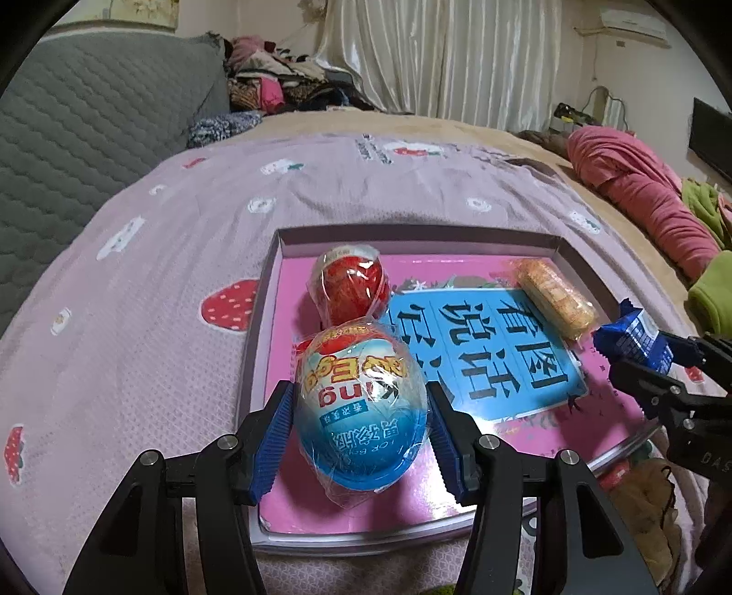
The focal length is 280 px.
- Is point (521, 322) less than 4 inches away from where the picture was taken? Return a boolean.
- false
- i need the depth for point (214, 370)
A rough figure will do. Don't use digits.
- six inches
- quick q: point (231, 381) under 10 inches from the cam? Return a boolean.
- true
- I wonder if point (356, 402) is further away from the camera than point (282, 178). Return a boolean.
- false
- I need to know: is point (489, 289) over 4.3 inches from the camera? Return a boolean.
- true
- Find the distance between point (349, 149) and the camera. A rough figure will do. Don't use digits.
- nineteen inches
